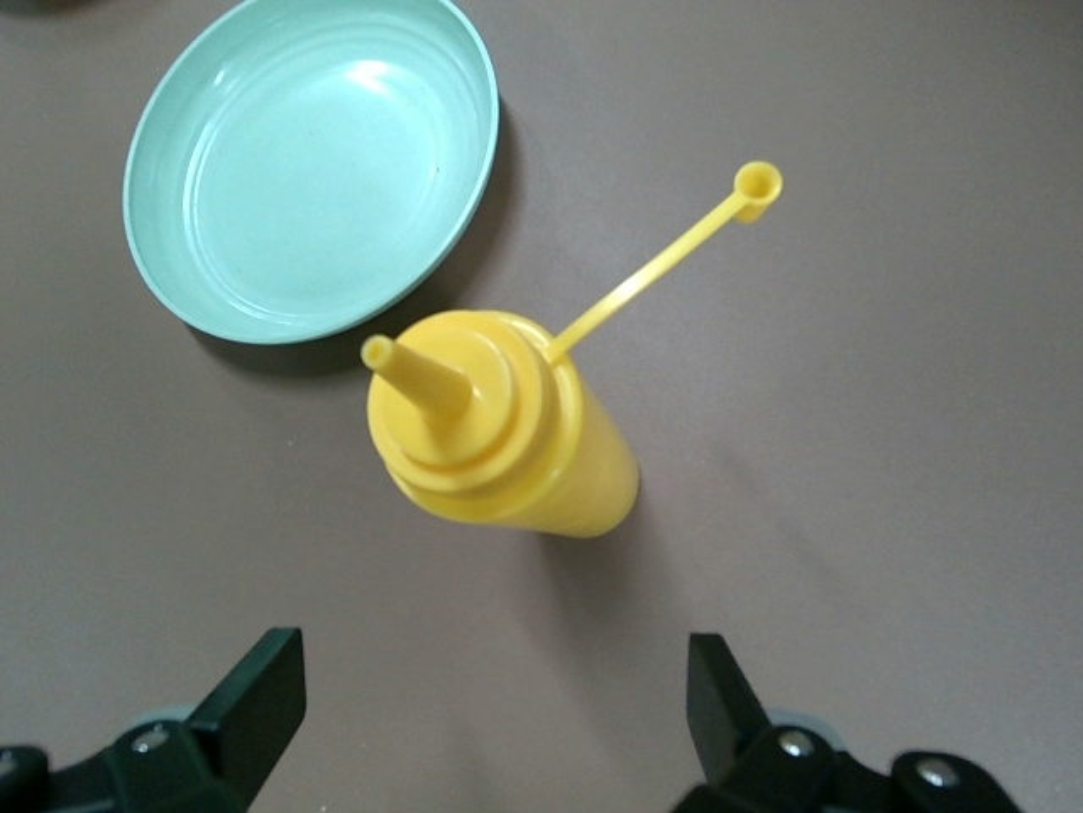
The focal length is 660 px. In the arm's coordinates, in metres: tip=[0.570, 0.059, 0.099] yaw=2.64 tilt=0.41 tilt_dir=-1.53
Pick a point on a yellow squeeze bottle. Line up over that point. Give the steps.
Yellow squeeze bottle: at (491, 431)
Spot straight below the gripper: (573, 616)
Gap right in the picture ≈ 0.012 m, ignoring height (the point only appears left of the landing spot because of the viewpoint)
Gap up in the picture ≈ 0.045 m
Picture right, in the arm's axes = (cos(yaw), sin(yaw)) = (cos(2.64), sin(2.64)) = (-0.877, 0.481)
Picture up, in the arm's axes = (-sin(yaw), cos(yaw)) = (-0.481, -0.877)
Move = gap right × picture right + gap up × picture up = 0.012 × (-0.877, 0.481) + 0.045 × (-0.481, -0.877) = (-0.032, -0.034) m
New position = tip + move = (0.570, 0.059) + (-0.032, -0.034) = (0.538, 0.025) m
Length of the move = √((-0.032)² + (-0.034)²) = 0.047 m
Lined up before the move (within 0.02 m)? 0.047 ≥ 0.02, so no
